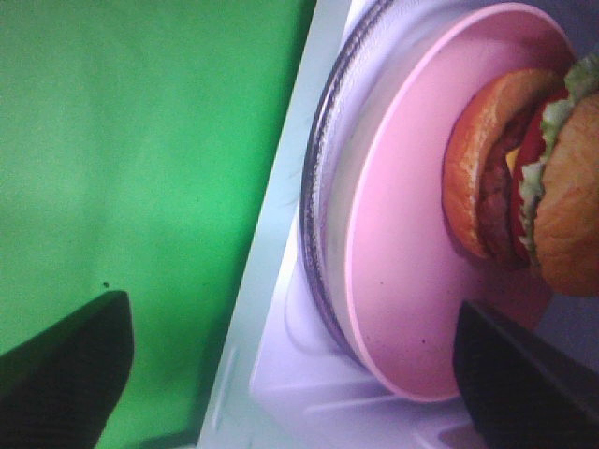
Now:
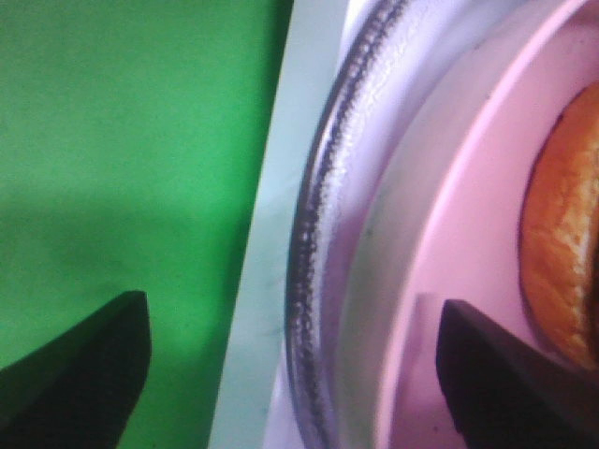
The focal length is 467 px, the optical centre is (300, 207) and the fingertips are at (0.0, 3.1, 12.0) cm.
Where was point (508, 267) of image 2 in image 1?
[434, 189]
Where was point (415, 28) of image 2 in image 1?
[385, 30]
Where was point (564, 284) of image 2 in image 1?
[464, 196]
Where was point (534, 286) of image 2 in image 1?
[449, 201]
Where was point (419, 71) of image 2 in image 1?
[388, 56]
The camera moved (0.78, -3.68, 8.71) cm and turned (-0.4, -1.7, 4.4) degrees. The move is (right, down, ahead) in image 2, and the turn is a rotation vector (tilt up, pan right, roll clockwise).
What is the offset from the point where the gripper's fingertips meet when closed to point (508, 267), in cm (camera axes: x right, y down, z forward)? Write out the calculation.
Same point in image 1: (434, 189)
Lens distortion: small
Without the rotation = (434, 189) rotated by (0.4, 1.7, -4.4) degrees = (447, 175)
Disparity in y = 175 - 267 = -92 px
Pixels from centre = 175 - 207 = -32 px
Depth = (focal length * move down - pixels from centre * move ahead) / disparity = (467 * (-3.68) - (-32) * 8.71) / (-92) = (-1718.56 - (-278.72)) / (-92) = -1439.84 / (-92) = 15.7 cm
Right of the camera = (x - centre x) * depth / focal length = (508 - 300) * 15.7 / 467 = 7.0 cm
Down from the camera = (y - centre y) * depth / focal length = (267 - 207) * 15.7 / 467 = 2.0 cm
Offset = (right, down, depth) - fingertips = (7.0, 2.0, 15.7) - (0.0, 3.1, 12.0) = (7.0, -1.1, 3.7) cm
If I closed now, would that point be between the fingertips? no
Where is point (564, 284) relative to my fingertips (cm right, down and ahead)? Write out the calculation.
Same point in image 1: (464, 196)
Lens distortion: small
Without the rotation = (464, 196) rotated by (0.4, 1.7, -4.4) degrees = (478, 179)
Disparity in y = 179 - 284 = -105 px
Pixels from centre = 179 - 207 = -28 px
Depth = (focal length * move down - pixels from centre * move ahead) / disparity = (467 * (-3.68) - (-28) * 8.71) / (-105) = (-1718.56 - (-243.88)) / (-105) = -1474.68 / (-105) = 14.0 cm
Right of the camera = (x - centre x) * depth / focal length = (564 - 300) * 14.0 / 467 = 7.9 cm
Down from the camera = (y - centre y) * depth / focal length = (284 - 207) * 14.0 / 467 = 2.3 cm
Offset = (right, down, depth) - fingertips = (7.9, 2.3, 14.0) - (0.0, 3.1, 12.0) = (7.9, -0.8, 2.0) cm
If I closed now, would that point be between the fingertips? no
